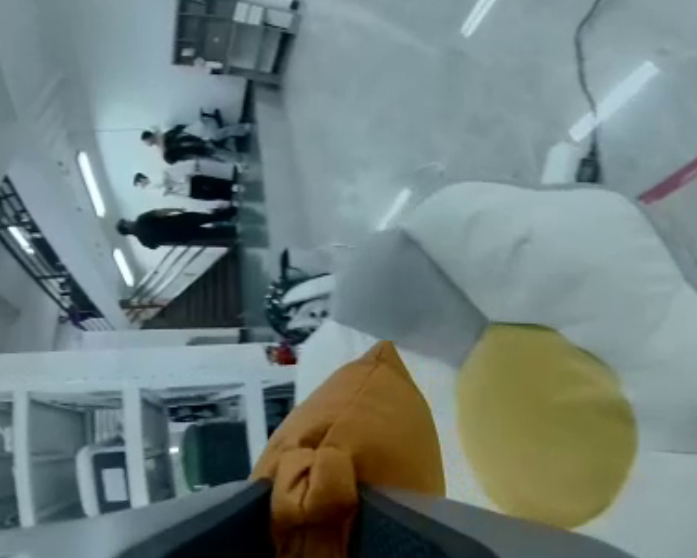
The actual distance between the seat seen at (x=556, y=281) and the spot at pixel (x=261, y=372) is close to thirty-five inches.
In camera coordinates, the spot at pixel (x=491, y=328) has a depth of twenty inches.
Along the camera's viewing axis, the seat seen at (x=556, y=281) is fifteen inches out.
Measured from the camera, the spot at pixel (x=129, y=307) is one hundred ninety-one inches away.
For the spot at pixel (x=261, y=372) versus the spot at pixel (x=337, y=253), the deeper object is the spot at pixel (x=337, y=253).
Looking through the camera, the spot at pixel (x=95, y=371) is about thirty-eight inches away.
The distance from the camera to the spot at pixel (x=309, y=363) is twenty-six inches.
